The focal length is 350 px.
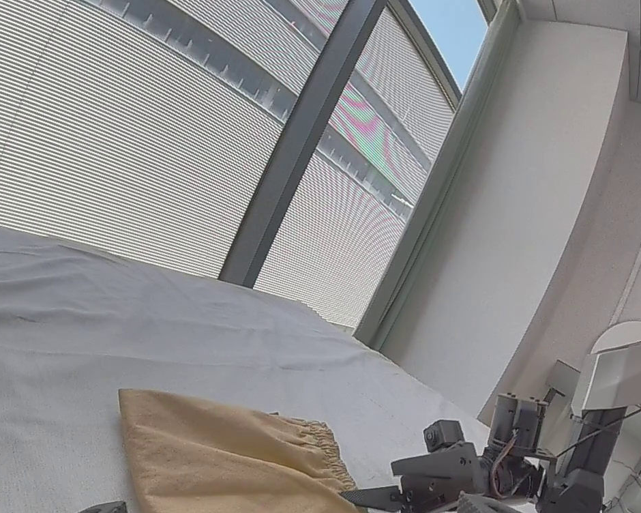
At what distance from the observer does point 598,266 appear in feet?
7.274

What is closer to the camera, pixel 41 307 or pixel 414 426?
pixel 41 307

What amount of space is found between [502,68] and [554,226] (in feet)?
3.931

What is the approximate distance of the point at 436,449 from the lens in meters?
0.339

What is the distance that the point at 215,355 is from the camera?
2.000 feet

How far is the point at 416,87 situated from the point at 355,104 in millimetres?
568

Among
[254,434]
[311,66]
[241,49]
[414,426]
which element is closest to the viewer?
[254,434]

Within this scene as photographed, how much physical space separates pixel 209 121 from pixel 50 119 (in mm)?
566

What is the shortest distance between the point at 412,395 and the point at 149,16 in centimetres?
145.4

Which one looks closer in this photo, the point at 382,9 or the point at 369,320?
the point at 382,9

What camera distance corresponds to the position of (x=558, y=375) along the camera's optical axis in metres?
1.925

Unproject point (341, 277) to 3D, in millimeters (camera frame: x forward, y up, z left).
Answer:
(1956, -115, -115)

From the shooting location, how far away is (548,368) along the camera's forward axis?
7.065 ft

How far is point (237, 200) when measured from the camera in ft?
4.905

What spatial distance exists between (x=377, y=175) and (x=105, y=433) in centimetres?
183.9

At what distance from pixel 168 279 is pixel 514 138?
2.170 meters

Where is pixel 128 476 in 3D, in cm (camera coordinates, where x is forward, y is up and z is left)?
(24.3, -18.8, 16.8)

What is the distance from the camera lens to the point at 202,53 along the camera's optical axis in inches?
46.39

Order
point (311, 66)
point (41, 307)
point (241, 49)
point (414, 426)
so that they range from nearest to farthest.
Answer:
point (41, 307) < point (414, 426) < point (241, 49) < point (311, 66)

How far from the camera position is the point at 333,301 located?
1970mm

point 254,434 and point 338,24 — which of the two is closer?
point 254,434

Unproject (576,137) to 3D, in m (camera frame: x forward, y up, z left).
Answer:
(1.916, 0.776, -1.549)

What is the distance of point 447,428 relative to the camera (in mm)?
348
